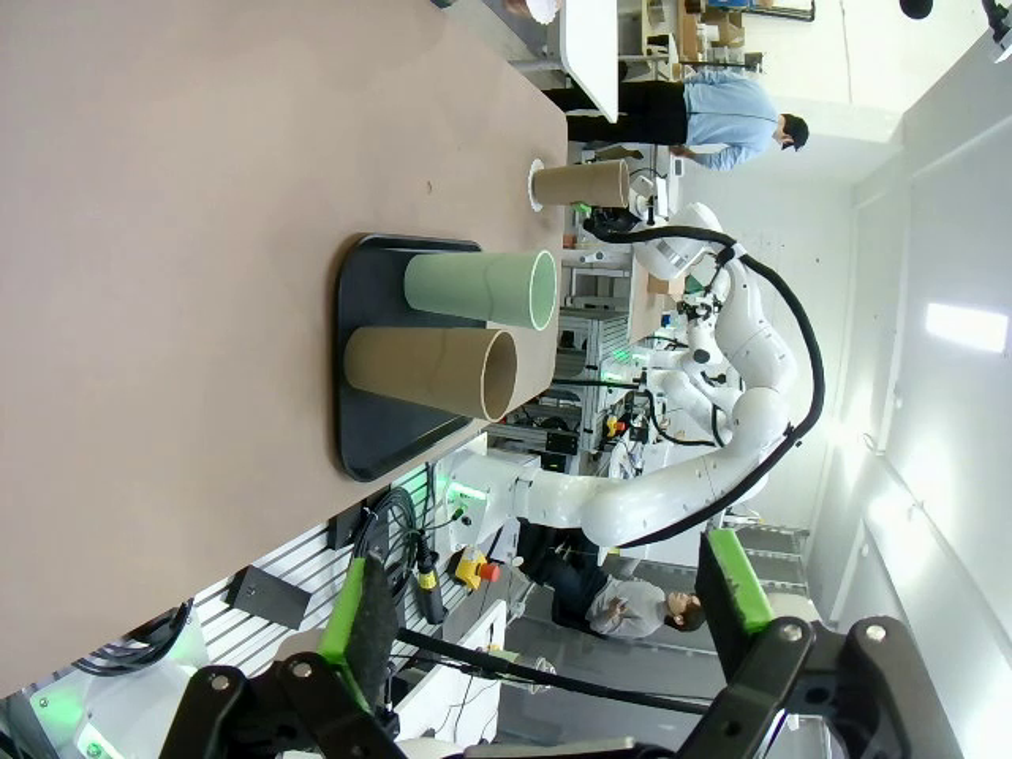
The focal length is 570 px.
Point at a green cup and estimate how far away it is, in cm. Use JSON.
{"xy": [508, 288], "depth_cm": 58.1}
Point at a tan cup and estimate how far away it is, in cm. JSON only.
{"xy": [451, 370], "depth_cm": 50.1}
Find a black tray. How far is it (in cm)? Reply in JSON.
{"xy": [381, 434], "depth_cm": 64.2}
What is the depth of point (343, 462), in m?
0.57
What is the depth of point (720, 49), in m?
4.14
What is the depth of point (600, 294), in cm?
314.4
